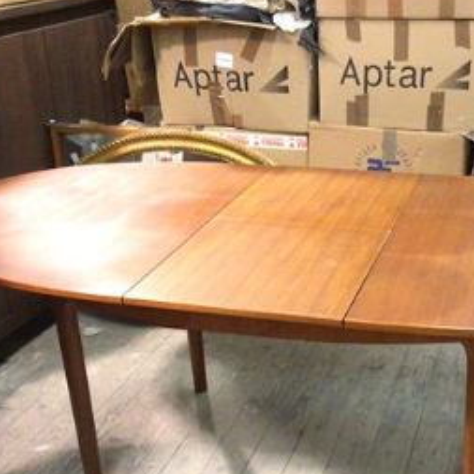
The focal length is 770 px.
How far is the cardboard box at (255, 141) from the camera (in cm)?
262.9
